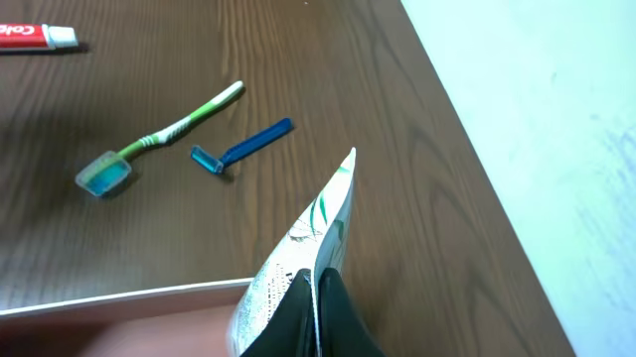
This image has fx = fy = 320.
In the actual world, the point at (496,45) is how far from the point at (415,58)? Tell me briefly.
About 4.9 inches.
In the actual world, the point at (187,41) is how far from the point at (179,333)? Tell me briefly.
About 12.2 inches.
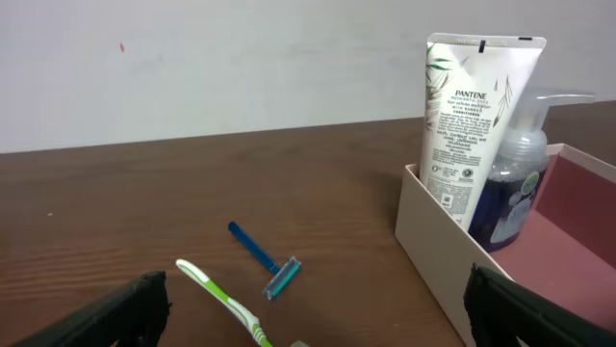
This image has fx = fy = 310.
In the actual world, the point at (511,189) is how far from the point at (266,316)? Tell me briefly.
About 9.7 inches.
In the actual world, the point at (149,325) is how far from the point at (26,325)? Tell me briefly.
About 11.4 inches.
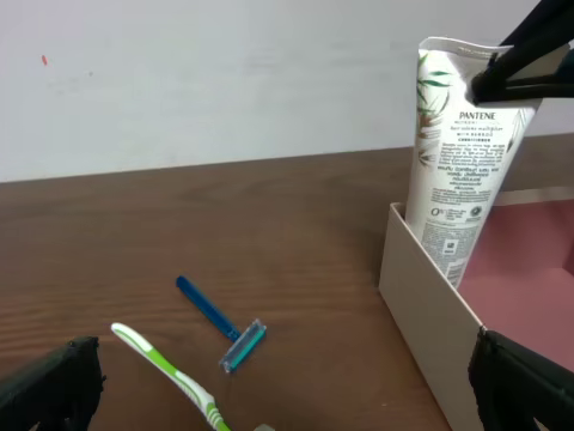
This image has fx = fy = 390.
In the actual world, the point at (309,317) is how far from the point at (356,339)? Tell me briefly.
About 1.7 inches.
In the actual world, the point at (53,87) is how far from the point at (493,224)? Tell me briefly.
About 21.8 inches.
